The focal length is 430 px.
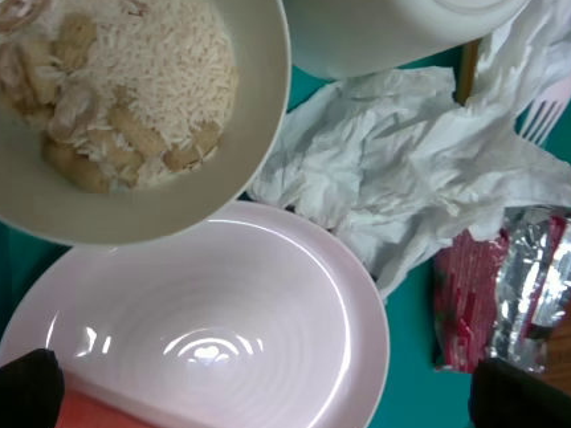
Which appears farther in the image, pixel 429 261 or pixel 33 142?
pixel 429 261

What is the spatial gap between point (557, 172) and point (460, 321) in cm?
9.1

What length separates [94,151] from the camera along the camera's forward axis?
0.165 meters

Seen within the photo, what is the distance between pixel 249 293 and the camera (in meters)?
0.214

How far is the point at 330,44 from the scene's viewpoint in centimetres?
14.9

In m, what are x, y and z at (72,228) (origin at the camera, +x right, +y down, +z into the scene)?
(-0.073, 0.005, 0.144)

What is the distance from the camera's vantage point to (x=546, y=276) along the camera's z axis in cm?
19.2

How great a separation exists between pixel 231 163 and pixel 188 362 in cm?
10.9

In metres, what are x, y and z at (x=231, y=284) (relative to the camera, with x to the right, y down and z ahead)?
(-0.027, 0.034, 0.210)

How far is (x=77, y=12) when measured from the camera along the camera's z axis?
157 mm

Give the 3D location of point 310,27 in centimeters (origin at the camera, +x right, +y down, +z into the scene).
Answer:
(0.9, -6.4, 14.9)

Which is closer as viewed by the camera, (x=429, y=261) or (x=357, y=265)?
(x=357, y=265)

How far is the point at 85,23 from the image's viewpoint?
0.513ft

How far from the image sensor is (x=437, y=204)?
182mm

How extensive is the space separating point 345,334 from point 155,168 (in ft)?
0.442

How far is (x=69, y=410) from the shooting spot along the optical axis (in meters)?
0.193

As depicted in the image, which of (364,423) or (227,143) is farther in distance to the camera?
(364,423)

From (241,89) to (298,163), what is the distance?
38 millimetres

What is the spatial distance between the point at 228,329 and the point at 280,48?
0.138m

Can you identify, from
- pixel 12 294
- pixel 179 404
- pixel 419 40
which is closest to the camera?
pixel 419 40

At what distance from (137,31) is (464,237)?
162 millimetres

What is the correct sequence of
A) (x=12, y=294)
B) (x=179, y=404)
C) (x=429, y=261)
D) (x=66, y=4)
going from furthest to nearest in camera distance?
(x=429, y=261) → (x=179, y=404) → (x=12, y=294) → (x=66, y=4)

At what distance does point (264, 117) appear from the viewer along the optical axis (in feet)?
0.518
